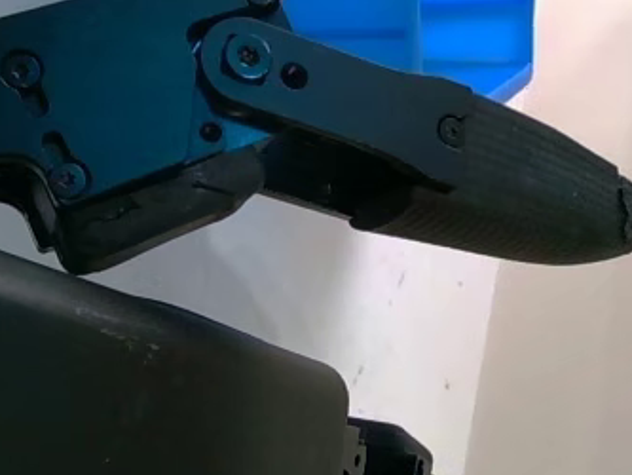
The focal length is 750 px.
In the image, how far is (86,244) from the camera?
3.01 inches

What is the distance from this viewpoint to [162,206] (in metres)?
0.080

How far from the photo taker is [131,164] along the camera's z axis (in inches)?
3.00

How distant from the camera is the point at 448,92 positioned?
8.7cm

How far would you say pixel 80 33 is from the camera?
75 millimetres

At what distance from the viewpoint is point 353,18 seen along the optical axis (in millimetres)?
183
